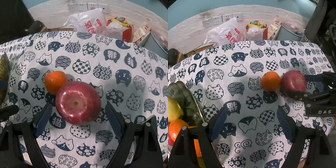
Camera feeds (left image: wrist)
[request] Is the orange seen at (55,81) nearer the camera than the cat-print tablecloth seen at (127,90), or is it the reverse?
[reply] orange
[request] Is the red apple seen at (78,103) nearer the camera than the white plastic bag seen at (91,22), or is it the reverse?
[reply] red apple
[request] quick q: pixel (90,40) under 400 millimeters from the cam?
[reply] Yes
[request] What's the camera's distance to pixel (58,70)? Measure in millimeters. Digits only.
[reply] 178
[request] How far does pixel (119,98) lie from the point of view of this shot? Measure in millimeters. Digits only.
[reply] 154
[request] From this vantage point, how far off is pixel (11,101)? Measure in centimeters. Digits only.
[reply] 15.0
